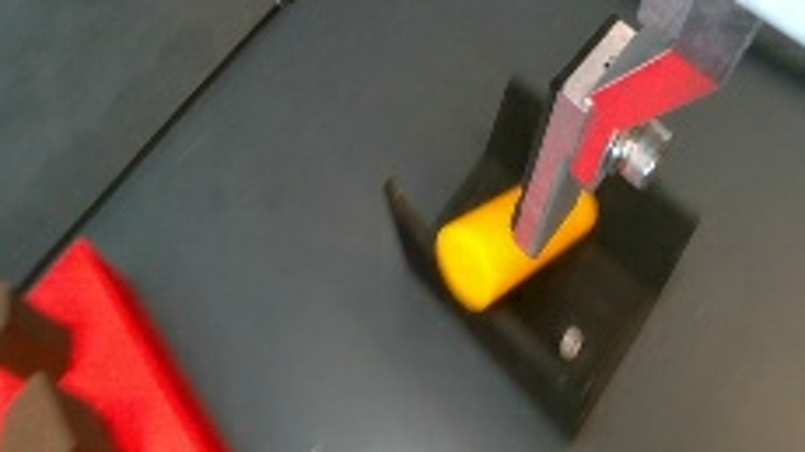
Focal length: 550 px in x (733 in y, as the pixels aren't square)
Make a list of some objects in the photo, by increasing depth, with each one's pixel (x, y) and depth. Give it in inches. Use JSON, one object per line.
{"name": "yellow cylinder", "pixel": [481, 261], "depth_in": 9.7}
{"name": "black metal bracket", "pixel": [561, 334], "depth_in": 11.8}

